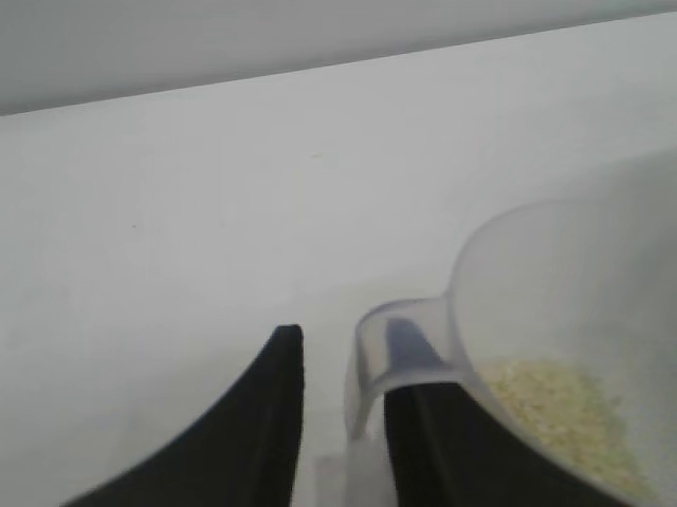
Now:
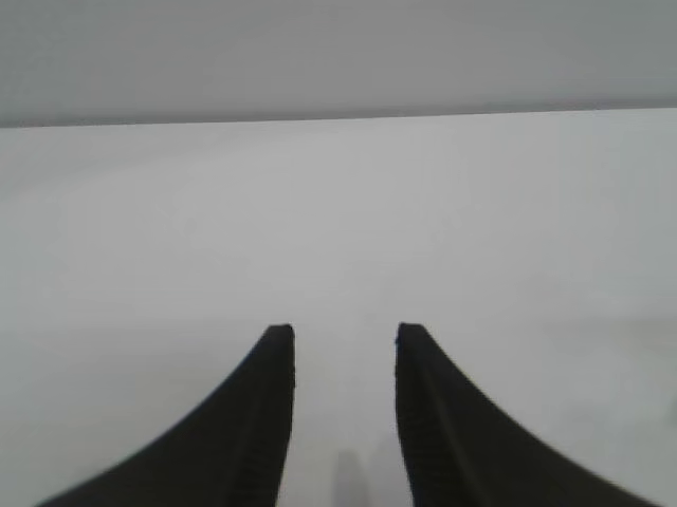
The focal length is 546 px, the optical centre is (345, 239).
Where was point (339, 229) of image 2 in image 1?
[34, 233]
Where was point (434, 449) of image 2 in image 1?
on the gripper
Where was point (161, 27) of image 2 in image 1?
out of view
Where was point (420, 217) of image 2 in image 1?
[138, 201]
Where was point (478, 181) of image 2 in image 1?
[213, 151]
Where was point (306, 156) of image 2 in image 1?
[11, 153]
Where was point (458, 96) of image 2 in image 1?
[195, 61]
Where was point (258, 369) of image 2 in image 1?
on the gripper
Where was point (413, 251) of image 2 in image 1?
[120, 243]
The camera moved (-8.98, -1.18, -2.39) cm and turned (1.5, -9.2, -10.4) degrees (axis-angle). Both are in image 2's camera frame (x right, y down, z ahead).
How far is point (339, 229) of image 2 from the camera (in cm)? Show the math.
Match in image 1: (34, 233)
Lens distortion: small
With the camera's turn undone = (34, 233) rotated by (-1.5, 9.2, 10.4) degrees = (145, 203)
Shift in x = 145 - 339 = -194 px
Pixels from centre = 145 - 345 = -200 px
Depth = (focal length * move right - pixels from centre * move ahead) / shift = (546 * (-8.98) - (-200) * (-2.39)) / (-194) = (-4903.08 - 478) / (-194) = -5381.08 / (-194) = 27.7 cm
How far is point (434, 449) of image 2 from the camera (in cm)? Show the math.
Match in image 1: it moves with the camera, so can't triangulate
Estimated depth ≈ 8.5 cm
